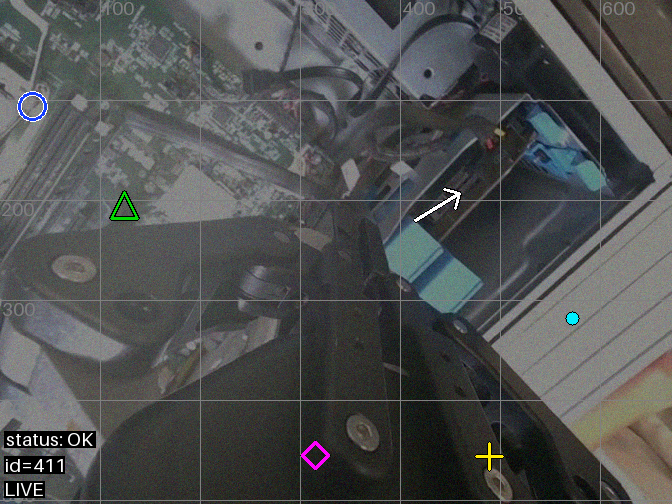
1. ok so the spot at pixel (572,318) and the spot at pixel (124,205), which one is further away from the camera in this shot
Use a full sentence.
Of the two, the spot at pixel (572,318) and the spot at pixel (124,205), the farther is the spot at pixel (572,318).
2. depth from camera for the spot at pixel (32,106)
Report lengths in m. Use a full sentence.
The spot at pixel (32,106) appears at a camera distance of 0.286 meters.
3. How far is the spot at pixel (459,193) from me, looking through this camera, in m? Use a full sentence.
The image puts the spot at pixel (459,193) at a depth of 0.195 meters.
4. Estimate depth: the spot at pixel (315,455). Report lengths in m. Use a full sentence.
Relative to the camera, the spot at pixel (315,455) sits at a depth of 0.062 meters.
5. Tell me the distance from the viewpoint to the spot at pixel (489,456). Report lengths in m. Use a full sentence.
The scene depth at the spot at pixel (489,456) is 0.069 meters.
